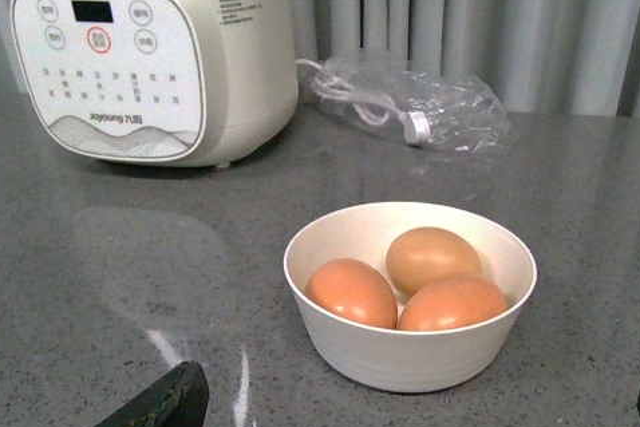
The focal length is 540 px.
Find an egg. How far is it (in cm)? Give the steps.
Location: (347, 287)
Edge pixels: (312, 273), (397, 307)
Apparent size = √((397 − 312)² + (307 − 273)²) = 92 px
Physical size ≈ 4.3 cm
Depth = focal length × physical size ÷ apparent size = 540 × 4.3 ÷ 92 = 25.2 cm
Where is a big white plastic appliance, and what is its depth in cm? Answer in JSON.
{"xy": [153, 35], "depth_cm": 37.2}
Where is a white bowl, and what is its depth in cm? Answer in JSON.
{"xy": [383, 359], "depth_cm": 21.7}
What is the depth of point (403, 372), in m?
0.22
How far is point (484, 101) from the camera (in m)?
0.52
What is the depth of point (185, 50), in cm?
37.6
